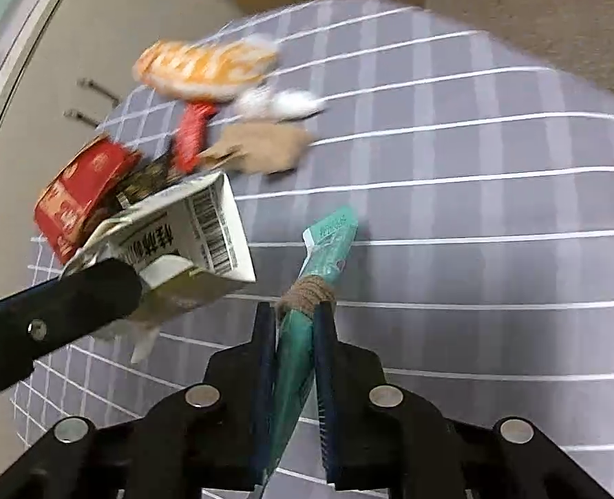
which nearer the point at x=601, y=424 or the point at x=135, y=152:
the point at x=601, y=424
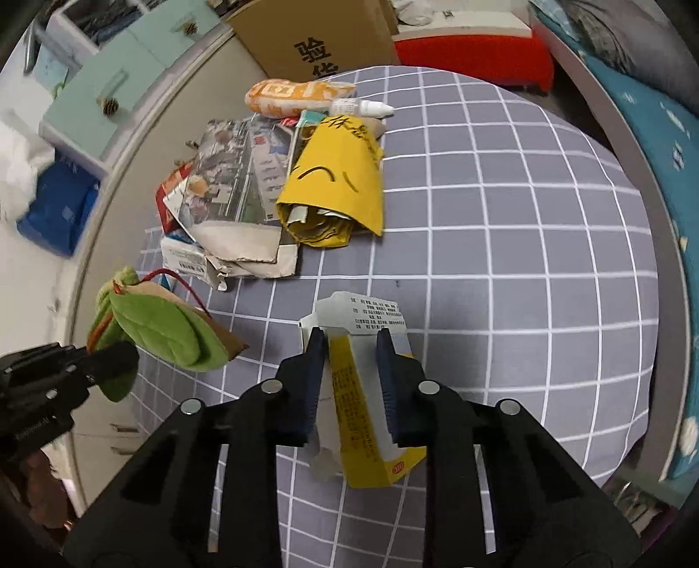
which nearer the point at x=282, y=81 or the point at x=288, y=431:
the point at x=288, y=431
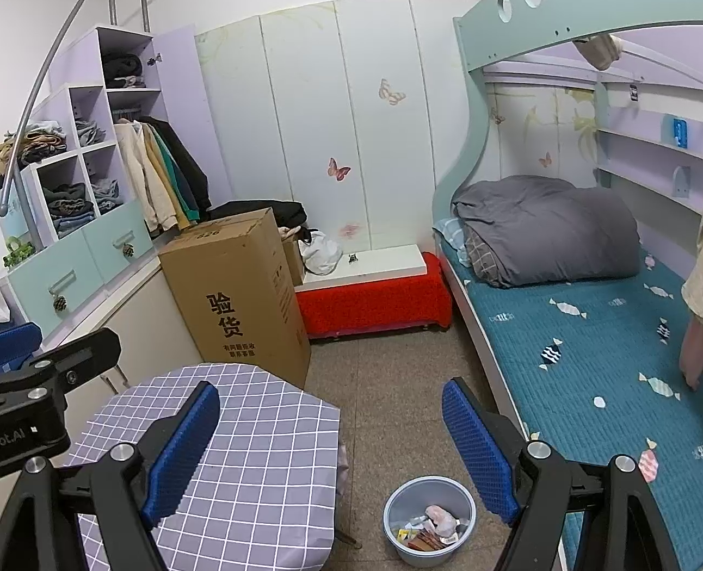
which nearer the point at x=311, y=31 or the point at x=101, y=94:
the point at x=101, y=94
